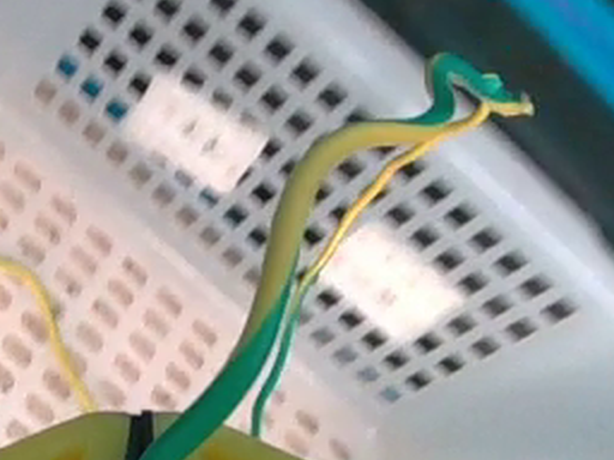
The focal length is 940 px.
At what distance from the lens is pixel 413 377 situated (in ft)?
1.08

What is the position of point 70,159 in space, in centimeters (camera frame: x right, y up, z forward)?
(-7.8, 2.3, 30.3)

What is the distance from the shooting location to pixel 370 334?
32.7 cm

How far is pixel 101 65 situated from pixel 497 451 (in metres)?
0.17

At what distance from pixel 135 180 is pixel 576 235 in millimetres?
134

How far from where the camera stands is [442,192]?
0.29 metres

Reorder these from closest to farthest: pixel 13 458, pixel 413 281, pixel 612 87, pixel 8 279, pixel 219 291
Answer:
pixel 13 458, pixel 612 87, pixel 8 279, pixel 413 281, pixel 219 291

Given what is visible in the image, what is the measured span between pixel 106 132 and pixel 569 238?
142 millimetres

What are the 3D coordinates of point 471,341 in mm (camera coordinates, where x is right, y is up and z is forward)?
(50, -34, 313)

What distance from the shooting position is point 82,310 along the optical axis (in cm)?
29.6

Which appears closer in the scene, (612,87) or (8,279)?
(612,87)

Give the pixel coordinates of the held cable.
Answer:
(284,293)

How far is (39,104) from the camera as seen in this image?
0.964 ft

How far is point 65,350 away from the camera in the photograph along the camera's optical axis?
284 mm

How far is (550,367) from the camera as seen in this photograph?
0.30m

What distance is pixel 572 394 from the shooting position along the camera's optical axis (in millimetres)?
301

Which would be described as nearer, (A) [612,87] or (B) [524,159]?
(A) [612,87]

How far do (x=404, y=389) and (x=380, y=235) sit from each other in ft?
0.21
